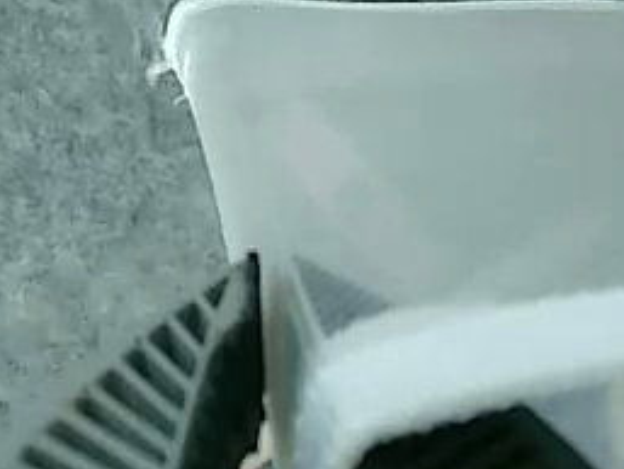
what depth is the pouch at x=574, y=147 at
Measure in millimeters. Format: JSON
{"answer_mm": 267}
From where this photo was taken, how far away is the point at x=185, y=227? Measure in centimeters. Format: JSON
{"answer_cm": 28.3}
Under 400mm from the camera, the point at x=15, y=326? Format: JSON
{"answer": true}
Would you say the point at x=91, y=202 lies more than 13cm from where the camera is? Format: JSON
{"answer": true}
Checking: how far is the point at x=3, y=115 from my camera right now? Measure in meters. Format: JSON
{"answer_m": 0.278}
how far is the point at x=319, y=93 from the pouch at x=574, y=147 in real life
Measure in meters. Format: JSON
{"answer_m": 0.064}
